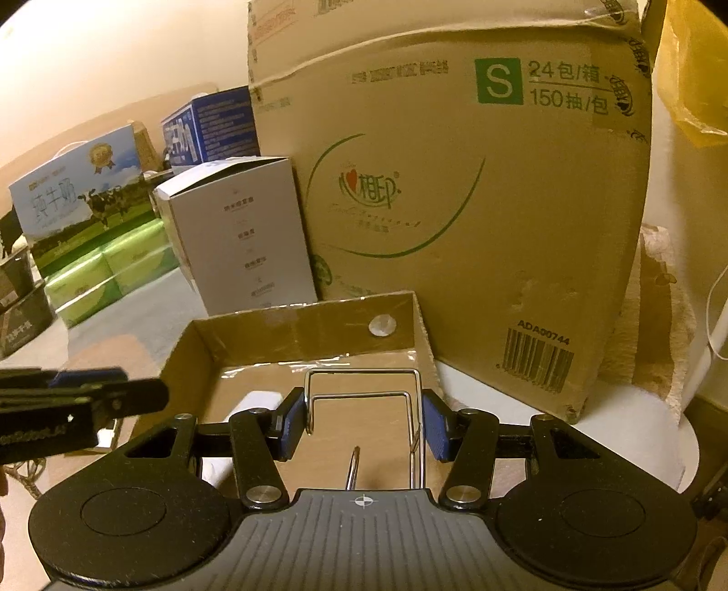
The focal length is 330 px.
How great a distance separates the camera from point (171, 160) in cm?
49.1

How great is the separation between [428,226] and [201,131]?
1.052 feet

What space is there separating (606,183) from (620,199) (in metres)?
0.01

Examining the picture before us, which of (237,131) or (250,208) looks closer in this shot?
(250,208)

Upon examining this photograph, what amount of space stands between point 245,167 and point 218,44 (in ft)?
5.42

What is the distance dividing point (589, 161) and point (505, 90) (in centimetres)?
6.0

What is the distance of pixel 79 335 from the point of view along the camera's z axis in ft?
1.38

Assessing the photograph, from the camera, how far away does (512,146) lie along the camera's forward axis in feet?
0.54

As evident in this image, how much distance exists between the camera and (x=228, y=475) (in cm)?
20.7

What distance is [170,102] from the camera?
128.4cm

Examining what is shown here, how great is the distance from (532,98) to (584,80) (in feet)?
0.11

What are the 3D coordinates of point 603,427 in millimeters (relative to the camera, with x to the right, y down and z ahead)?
(195, 91, 215)

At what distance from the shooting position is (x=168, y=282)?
20.51 inches

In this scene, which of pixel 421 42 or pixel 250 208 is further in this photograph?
pixel 250 208

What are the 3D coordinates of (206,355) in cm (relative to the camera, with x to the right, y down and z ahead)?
(-15.2, 3.9, 30.6)

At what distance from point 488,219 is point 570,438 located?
161 millimetres

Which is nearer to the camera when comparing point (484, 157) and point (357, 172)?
point (484, 157)

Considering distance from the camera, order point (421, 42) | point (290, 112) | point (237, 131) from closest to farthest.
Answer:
point (421, 42) < point (290, 112) < point (237, 131)

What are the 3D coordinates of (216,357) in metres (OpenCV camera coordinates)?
(-0.146, 0.042, 0.316)

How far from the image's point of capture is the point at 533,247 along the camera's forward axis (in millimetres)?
187

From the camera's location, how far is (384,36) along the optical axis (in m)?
0.18

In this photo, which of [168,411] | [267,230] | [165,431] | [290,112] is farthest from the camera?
[267,230]

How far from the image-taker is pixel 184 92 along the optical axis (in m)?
1.32
